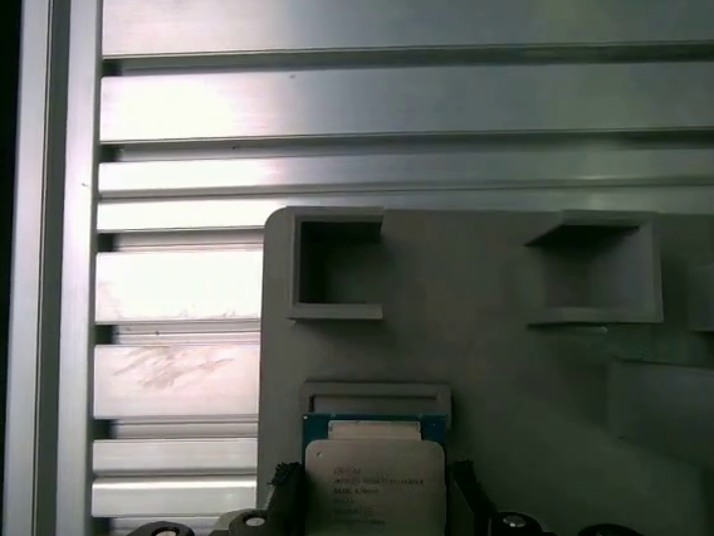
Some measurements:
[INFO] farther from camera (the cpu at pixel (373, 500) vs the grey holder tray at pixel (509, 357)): The grey holder tray.
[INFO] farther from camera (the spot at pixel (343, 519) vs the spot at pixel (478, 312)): The spot at pixel (478, 312).
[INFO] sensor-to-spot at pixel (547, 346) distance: 20 cm.
